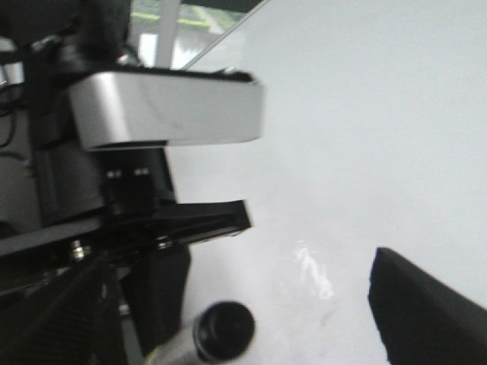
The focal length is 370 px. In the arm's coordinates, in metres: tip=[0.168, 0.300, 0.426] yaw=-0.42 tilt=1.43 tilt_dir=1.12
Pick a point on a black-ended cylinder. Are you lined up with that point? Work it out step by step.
Black-ended cylinder: at (222, 331)
Going straight down, the gripper lands at: (243, 294)
Gap right in the picture ≈ -0.006 m
Gap up in the picture ≈ -0.011 m
Picture right, in the arm's axes = (cos(yaw), sin(yaw)) = (cos(-0.42), sin(-0.42)) = (0.913, -0.408)
Picture up, in the arm's axes = (-sin(yaw), cos(yaw)) = (0.408, 0.913)
Move = gap right × picture right + gap up × picture up = -0.006 × (0.913, -0.408) + (-0.011) × (0.408, 0.913) = (-0.010, -0.008) m
Target = tip + move = (0.168, 0.300) + (-0.010, -0.008) = (0.158, 0.292) m
Distance to move = √((-0.010)² + (-0.008)²) = 0.013 m
Lined up (within 0.02 m)? 0.013 < 0.02, so yes
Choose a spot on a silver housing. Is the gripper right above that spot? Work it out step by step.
Silver housing: at (168, 106)
Going straight down, the gripper lands at: (243, 294)
Gap right in the picture ≈ -0.035 m
Gap up in the picture ≈ 0.034 m
Picture right, in the arm's axes = (cos(yaw), sin(yaw)) = (cos(-0.42), sin(-0.42)) = (0.913, -0.408)
Picture up, in the arm's axes = (-sin(yaw), cos(yaw)) = (0.408, 0.913)
Move = gap right × picture right + gap up × picture up = -0.035 × (0.913, -0.408) + 0.034 × (0.408, 0.913) = (-0.018, 0.045) m
Target = tip + move = (0.168, 0.300) + (-0.018, 0.045) = (0.150, 0.345) m
Distance to move = √((-0.018)² + 0.045²) = 0.048 m
Lined up (within 0.02 m)? 0.048 ≥ 0.02, so no
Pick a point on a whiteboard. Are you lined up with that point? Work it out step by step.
Whiteboard: at (365, 114)
Going straight down, the gripper lands at: (243, 294)
Gap right in the picture ≈ 0.155 m
Gap up in the picture ≈ 0.328 m
Picture right, in the arm's axes = (cos(yaw), sin(yaw)) = (cos(-0.42), sin(-0.42)) = (0.913, -0.408)
Picture up, in the arm's axes = (-sin(yaw), cos(yaw)) = (0.408, 0.913)
Move = gap right × picture right + gap up × picture up = 0.155 × (0.913, -0.408) + 0.328 × (0.408, 0.913) = (0.275, 0.236) m
Target = tip + move = (0.168, 0.300) + (0.275, 0.236) = (0.443, 0.536) m
Distance to move = √(0.275² + 0.236²) = 0.362 m
Lined up (within 0.02 m)? 0.362 ≥ 0.02, so no
